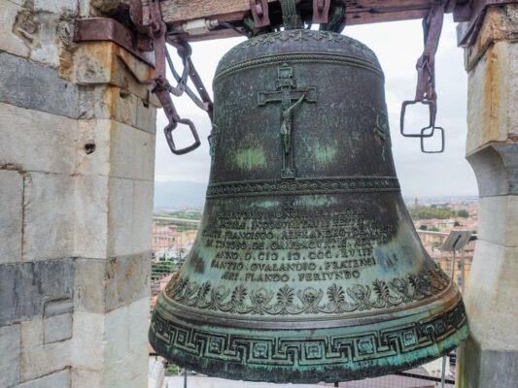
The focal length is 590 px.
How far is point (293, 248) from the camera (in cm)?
183.6
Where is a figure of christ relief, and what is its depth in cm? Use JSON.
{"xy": [288, 124], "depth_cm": 189.0}
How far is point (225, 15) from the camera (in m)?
2.71
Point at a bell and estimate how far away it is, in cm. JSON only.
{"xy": [304, 228], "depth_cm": 185.6}
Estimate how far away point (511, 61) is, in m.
2.27
